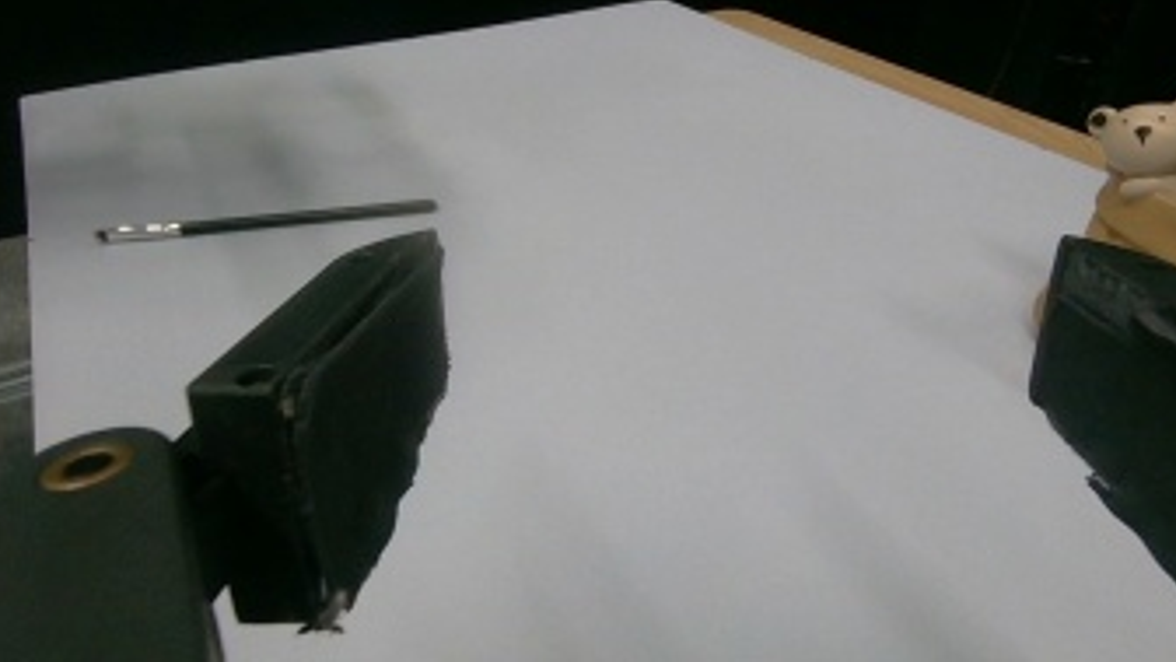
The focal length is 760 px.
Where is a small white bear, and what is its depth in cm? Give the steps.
Pixel: (1146, 134)
Edge pixels: (1140, 195), (1152, 102)
Apparent span = √((1152 − 1140)² + (195 − 102)²) = 94 px
Physical span ≈ 3.1 cm
Depth = focal length × physical span ÷ apparent span = 760 × 3.1 ÷ 94 = 25.1 cm
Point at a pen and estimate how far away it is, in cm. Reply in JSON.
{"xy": [148, 232], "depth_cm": 35.0}
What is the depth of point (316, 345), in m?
0.07
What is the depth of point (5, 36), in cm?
90.9
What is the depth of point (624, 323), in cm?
30.6
